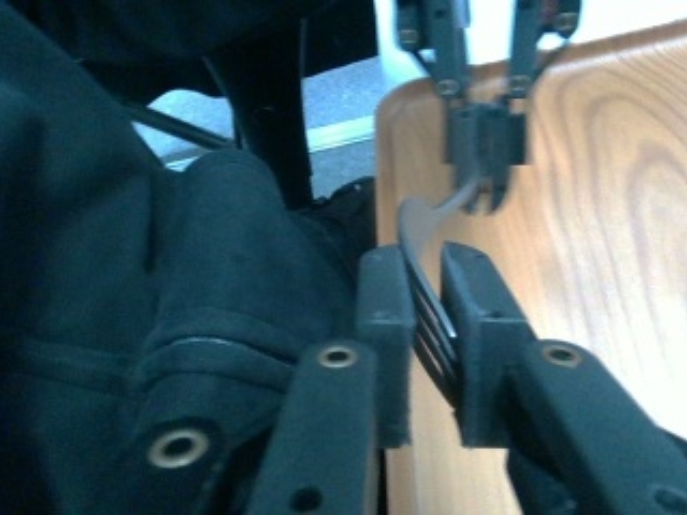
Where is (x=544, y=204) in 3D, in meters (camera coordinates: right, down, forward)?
(0.104, -0.027, 0.233)

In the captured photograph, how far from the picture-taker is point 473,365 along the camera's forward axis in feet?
0.252

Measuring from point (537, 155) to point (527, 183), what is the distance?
2.2 cm

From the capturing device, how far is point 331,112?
155.6 cm

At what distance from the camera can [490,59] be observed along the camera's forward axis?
12.58 inches

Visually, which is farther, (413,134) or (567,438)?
(413,134)

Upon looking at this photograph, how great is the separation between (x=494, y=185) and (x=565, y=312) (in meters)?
0.073

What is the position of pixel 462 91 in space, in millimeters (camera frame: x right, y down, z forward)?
(42, -59, 162)

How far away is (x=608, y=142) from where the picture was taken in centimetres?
24.3

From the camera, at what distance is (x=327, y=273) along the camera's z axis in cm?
26.5

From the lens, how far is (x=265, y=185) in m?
0.268

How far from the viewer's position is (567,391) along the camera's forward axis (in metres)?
0.061

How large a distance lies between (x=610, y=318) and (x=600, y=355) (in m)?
0.018

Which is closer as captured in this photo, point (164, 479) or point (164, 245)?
point (164, 479)

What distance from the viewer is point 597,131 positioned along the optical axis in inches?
9.83

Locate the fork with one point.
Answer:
[426, 312]

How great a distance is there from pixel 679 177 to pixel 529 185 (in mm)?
72

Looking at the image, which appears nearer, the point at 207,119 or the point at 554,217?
the point at 554,217
